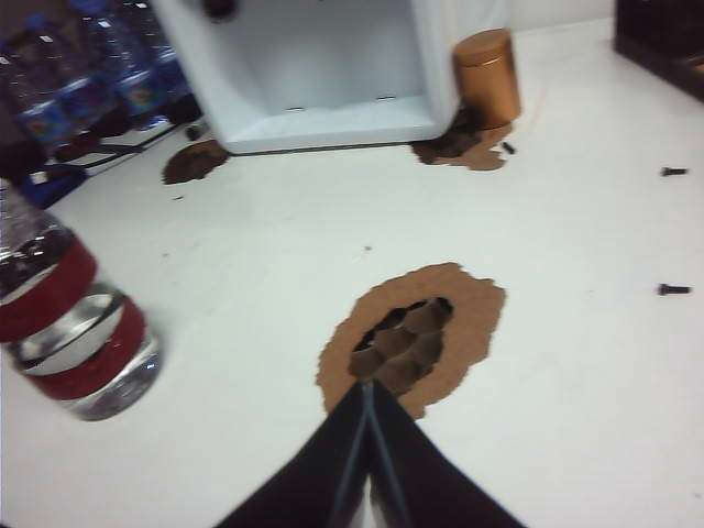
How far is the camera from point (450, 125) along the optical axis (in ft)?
1.398

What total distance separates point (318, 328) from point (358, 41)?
272mm

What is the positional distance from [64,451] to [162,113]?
0.527 metres

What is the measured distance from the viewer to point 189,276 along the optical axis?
1.243 feet

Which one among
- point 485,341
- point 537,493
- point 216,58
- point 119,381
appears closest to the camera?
point 537,493

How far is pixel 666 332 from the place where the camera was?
0.764 ft

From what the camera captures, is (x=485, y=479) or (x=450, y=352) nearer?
(x=485, y=479)

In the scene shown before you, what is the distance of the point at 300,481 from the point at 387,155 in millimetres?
392

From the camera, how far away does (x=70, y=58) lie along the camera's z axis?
74.3 cm

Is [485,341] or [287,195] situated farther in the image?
[287,195]

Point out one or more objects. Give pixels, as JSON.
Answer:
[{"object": "white water dispenser", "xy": [319, 66]}]

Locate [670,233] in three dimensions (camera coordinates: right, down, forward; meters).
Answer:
(0.172, -0.016, 0.277)

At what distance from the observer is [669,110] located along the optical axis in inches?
14.47

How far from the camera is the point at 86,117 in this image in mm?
759

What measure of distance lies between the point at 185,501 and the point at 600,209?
0.280m

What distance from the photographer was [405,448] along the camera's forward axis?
7.1 centimetres

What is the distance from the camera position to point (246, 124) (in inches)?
20.87

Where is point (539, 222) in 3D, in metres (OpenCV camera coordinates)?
(0.113, -0.025, 0.313)
